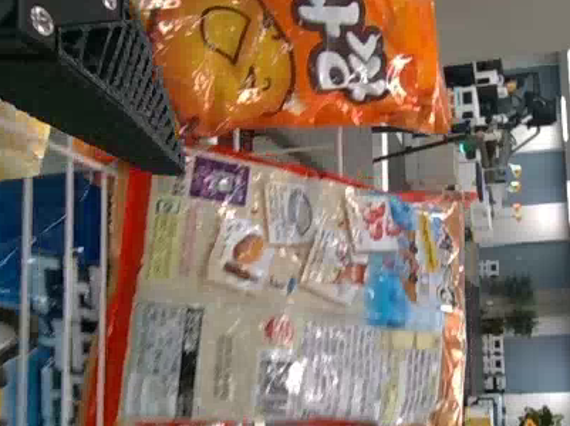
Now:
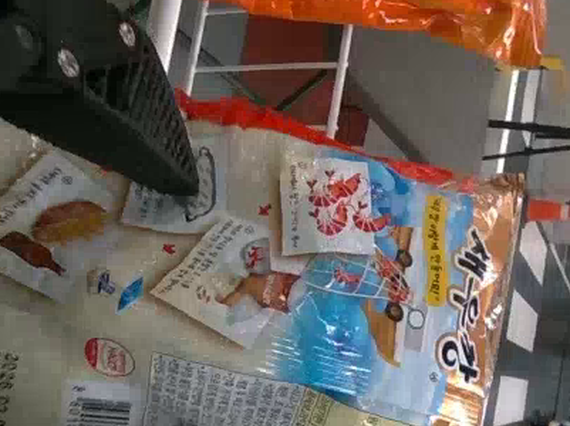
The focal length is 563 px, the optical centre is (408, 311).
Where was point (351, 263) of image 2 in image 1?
[389, 255]
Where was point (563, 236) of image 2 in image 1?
hidden
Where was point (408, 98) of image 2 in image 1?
hidden
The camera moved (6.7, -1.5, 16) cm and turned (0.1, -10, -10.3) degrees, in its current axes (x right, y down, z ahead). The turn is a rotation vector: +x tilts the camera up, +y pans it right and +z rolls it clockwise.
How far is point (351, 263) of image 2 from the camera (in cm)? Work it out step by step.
Same point in image 1: (389, 255)
Lens distortion: small
Corrected for the turn = (389, 255) rotated by (-0.1, 10, 10.3) degrees = (498, 262)
Parallax in x = 498 − 351 = 147 px
Pixels from centre = 498 − 408 = 90 px
Depth = (focal length × move right − pixels from centre × move ahead) ÷ parallax = (563 × 6.7 − 90 × 16) ÷ 147 = (3772.1 − 1440) ÷ 147 = 2332.1 ÷ 147 = 15.9 cm
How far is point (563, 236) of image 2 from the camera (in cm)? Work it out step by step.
Same point in image 1: hidden, so can't triangulate
Estimated depth ≈ 657.5 cm
